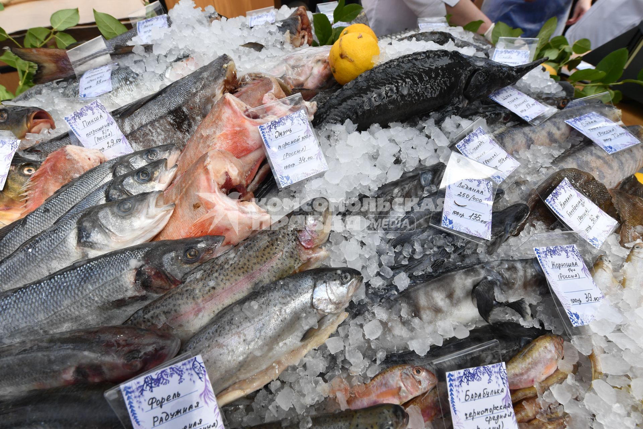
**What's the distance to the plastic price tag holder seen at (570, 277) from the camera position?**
It's about 14.9 in away.

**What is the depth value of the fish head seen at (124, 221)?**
Close to 14.3 in.

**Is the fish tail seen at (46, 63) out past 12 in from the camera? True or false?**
true

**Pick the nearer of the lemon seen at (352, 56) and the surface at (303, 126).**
The surface at (303, 126) is closest.

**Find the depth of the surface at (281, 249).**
That's 14.3 in.

